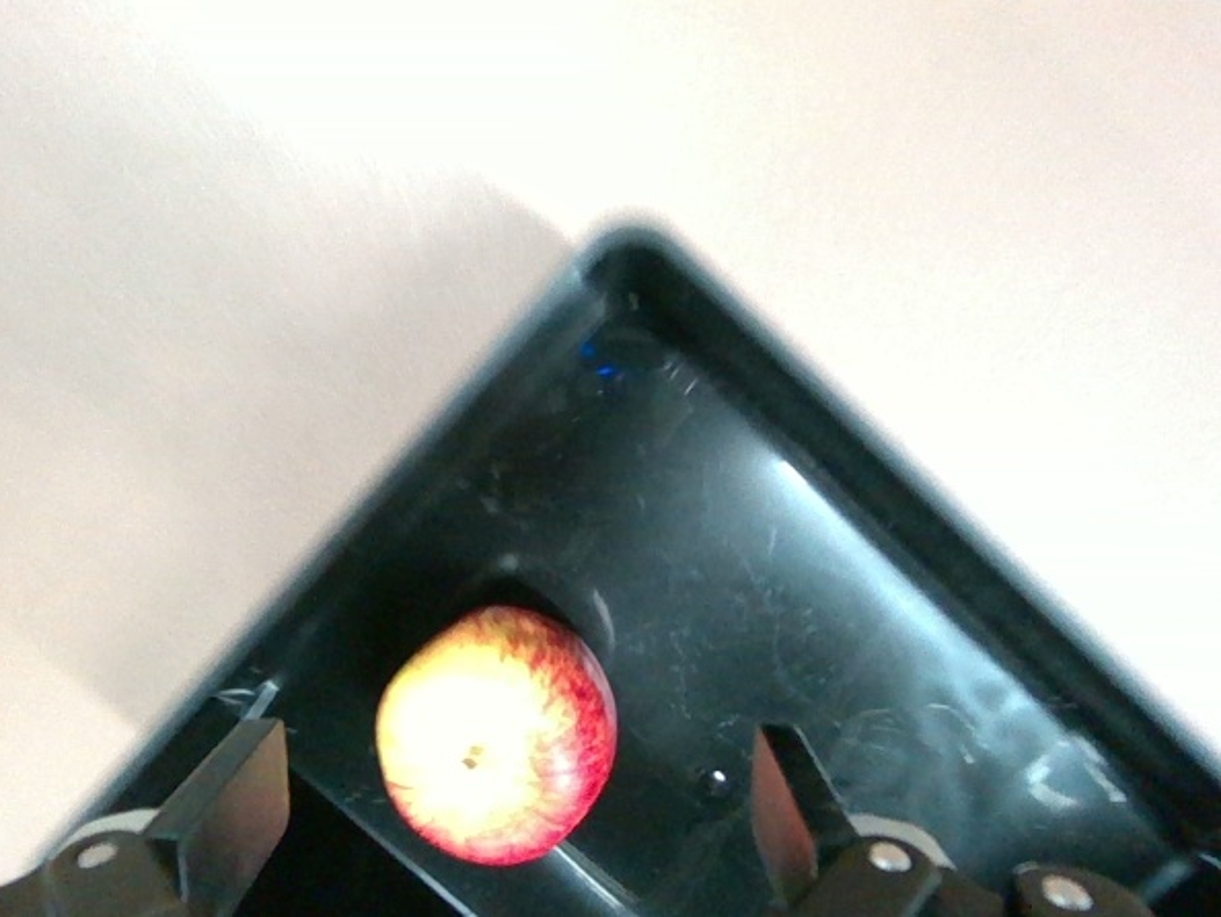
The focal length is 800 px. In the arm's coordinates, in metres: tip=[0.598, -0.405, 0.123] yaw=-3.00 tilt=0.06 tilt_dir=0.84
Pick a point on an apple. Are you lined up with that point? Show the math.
Apple: pixel (494, 732)
Going straight down, the gripper lands at: (548, 636)
Error right in the image ≈ -0.015 m
Error up in the image ≈ -0.020 m
Image right, in the arm's axes = (cos(yaw), sin(yaw)) = (cos(-3.00), sin(-3.00)) = (-0.990, -0.141)
Image up, in the arm's axes = (-sin(yaw), cos(yaw)) = (0.141, -0.990)
Move = error right × image right + error up × image up = -0.015 × (-0.990, -0.141) + (-0.020) × (0.141, -0.990) = (0.012, 0.022) m
Target = tip + move = (0.598, -0.405) + (0.012, 0.022) = (0.610, -0.383) m
Distance to move = √(0.012² + 0.022²) = 0.025 m
Lined up (within 0.02 m)? 0.025 ≥ 0.02, so no
